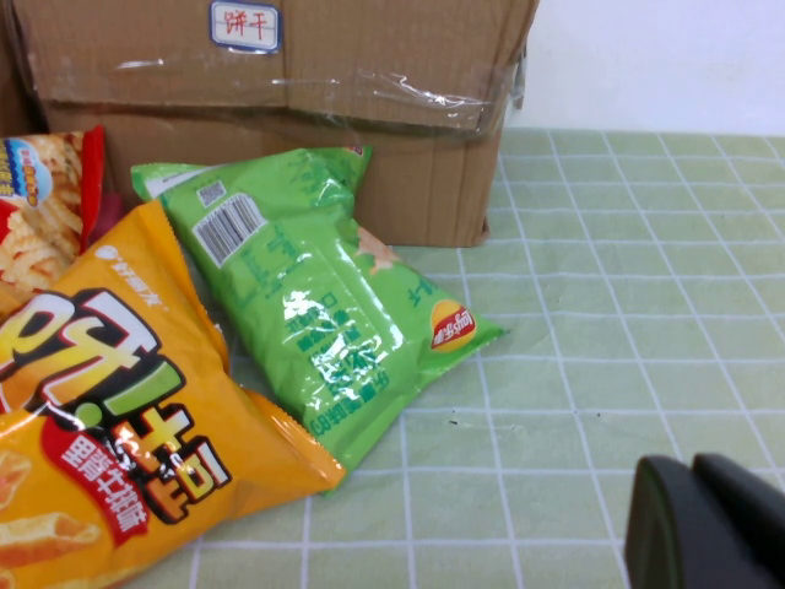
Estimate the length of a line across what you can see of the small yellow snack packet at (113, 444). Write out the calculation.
Real span: about 12.7 cm
Edges: (20, 310), (183, 544)
Span in pixels = sqrt((183 - 20)^2 + (544 - 310)^2) = 285 px
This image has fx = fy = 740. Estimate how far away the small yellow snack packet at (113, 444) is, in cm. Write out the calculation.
Distance = focal length * real span / span in pixels = 740 * 12.7 / 285 = 33.0 cm
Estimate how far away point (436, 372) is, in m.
0.432
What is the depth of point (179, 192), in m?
0.425
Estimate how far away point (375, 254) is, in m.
0.427
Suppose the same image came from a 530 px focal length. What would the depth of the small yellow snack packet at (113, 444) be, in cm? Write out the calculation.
Distance = focal length * real span / span in pixels = 530 * 12.7 / 285 = 23.6 cm
